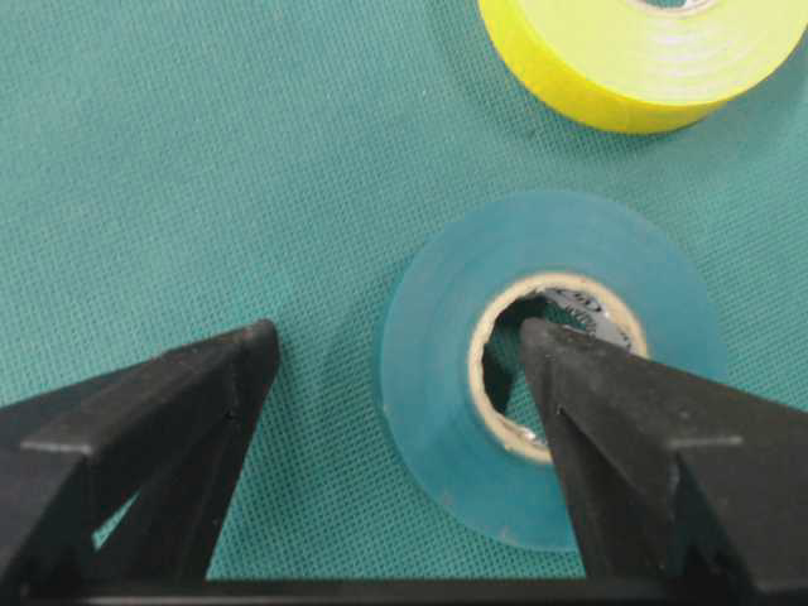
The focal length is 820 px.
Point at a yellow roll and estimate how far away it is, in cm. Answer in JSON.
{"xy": [631, 65], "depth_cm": 16.8}
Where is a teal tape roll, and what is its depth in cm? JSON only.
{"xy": [436, 380], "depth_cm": 15.7}
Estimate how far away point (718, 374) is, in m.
0.166
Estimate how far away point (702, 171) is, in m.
0.189
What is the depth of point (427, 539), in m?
0.171
